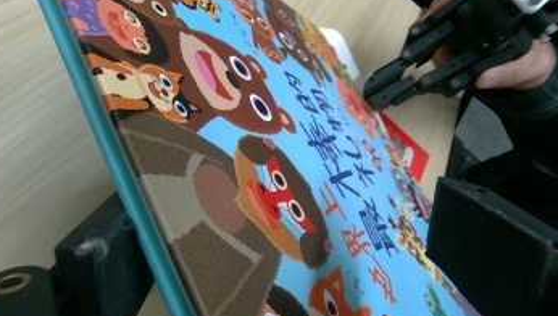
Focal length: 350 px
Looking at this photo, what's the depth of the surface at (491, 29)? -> Approximately 28.0 cm
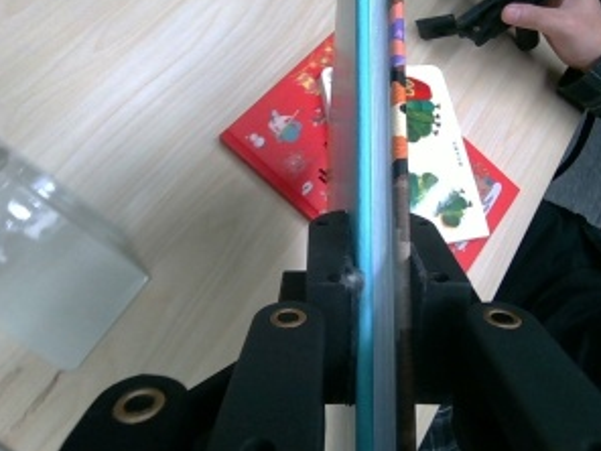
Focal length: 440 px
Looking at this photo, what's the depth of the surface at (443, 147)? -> Approximately 40.6 cm
